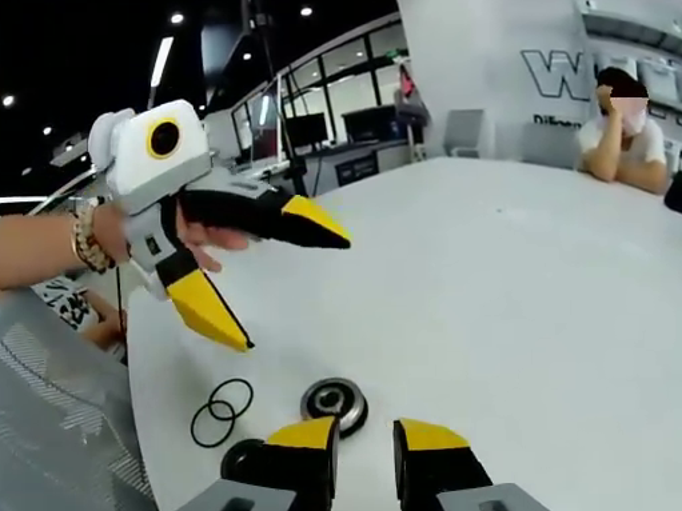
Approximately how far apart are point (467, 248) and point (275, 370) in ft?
0.897

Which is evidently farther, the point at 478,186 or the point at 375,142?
the point at 375,142

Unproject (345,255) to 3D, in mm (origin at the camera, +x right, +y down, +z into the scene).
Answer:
(5, 0, 392)

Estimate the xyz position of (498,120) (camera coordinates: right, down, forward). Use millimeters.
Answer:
(1297, -1188, 1936)

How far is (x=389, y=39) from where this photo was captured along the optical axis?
286.3cm

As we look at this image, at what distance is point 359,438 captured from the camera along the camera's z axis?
0.493 feet

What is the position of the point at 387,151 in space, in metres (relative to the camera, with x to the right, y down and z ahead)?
(0.399, -0.935, 2.379)

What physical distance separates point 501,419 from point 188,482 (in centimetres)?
21.8

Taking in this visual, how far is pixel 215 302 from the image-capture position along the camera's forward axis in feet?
0.412

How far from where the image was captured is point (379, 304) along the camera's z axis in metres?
0.274

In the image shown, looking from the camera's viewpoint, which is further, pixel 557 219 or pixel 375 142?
pixel 375 142

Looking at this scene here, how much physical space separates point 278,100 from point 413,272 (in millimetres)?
588

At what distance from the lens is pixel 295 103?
13.458 feet

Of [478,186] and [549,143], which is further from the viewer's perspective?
[549,143]

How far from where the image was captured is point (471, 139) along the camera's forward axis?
1.970 m

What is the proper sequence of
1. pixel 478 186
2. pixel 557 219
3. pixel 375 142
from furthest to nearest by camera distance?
pixel 375 142 → pixel 478 186 → pixel 557 219

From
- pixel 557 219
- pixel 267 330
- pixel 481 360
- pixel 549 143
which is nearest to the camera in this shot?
pixel 481 360

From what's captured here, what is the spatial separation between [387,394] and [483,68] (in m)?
2.625

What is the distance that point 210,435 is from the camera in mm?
165

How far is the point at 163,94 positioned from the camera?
3.248 metres

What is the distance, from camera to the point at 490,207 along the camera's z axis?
1.530 ft

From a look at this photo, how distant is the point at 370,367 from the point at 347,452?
7.4 centimetres

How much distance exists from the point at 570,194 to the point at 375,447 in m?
0.677
